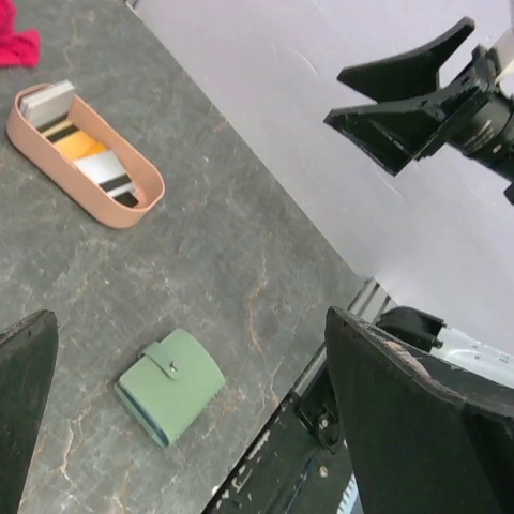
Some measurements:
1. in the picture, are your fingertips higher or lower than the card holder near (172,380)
higher
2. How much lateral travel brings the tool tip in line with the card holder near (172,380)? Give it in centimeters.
left 1.8 cm
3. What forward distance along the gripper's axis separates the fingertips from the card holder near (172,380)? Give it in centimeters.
about 11.0 cm
